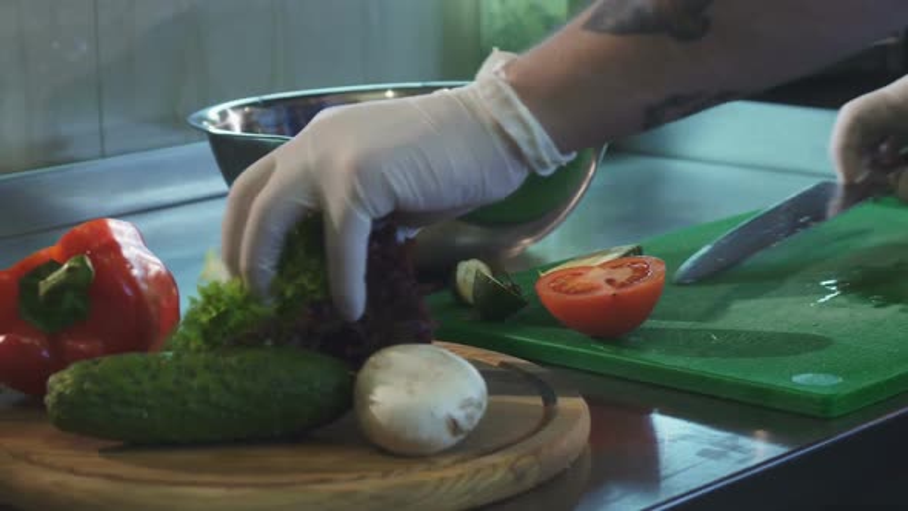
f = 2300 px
The span of the cucumber at <199, 396> from edge to edge is 1.6 inches.
The true length of the metal mixing bowl at <437, 239>, not its pixel size, is 9.3 inches.
The cucumber at <199, 396> lies at a distance from the knife at <777, 225> of about 19.5 inches.
Taking depth into account, the white latex glove at <385, 174> and the metal mixing bowl at <437, 239> are 11.7 inches apart.
The object referred to as the halved tomato at <604, 294> is roughly 2.6 inches long.
At its longest, the cucumber at <199, 396> measures roughly 5.5 inches.
